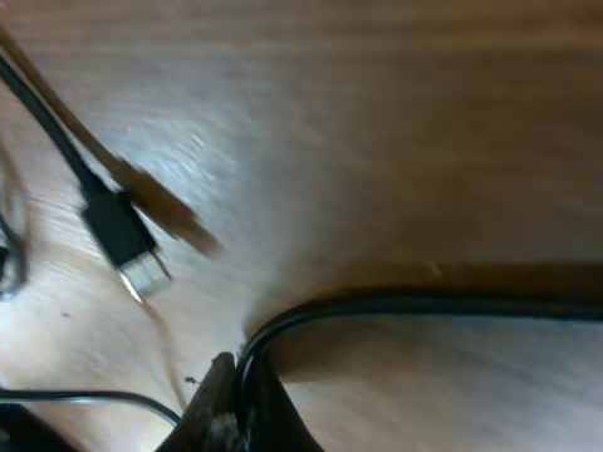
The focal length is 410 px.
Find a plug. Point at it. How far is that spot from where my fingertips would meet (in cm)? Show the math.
Where the fingertips would meet: at (246, 374), depth ≈ 9.5 cm
Plug: at (113, 220), depth ≈ 8.7 cm
Forward = object depth − fingertip depth = 8.7 − 9.5 = -0.8 cm
Right of the fingertips ≈ -2.8 cm
Down from the fingertips ≈ -3.6 cm
Straight-line distance = √(forward² + right² + down²) = √((-0.8)² + (-2.8)² + (-3.6)²) = 4.6 cm
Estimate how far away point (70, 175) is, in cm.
10.0
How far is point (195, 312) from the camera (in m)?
0.100
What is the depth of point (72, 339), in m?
0.170
